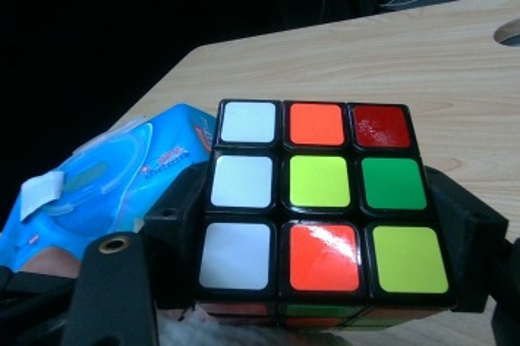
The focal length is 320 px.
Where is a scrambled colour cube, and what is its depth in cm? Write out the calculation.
Pixel: (318, 204)
Edges: (205, 211), (436, 220)
Span in pixels = √((436 − 205)² + (220 − 211)²) = 231 px
Physical span ≈ 5.8 cm
Depth = focal length × physical span ÷ span in pixels = 320 × 5.8 ÷ 231 = 8.0 cm
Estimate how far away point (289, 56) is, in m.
0.45
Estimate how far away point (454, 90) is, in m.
0.27
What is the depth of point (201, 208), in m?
0.08
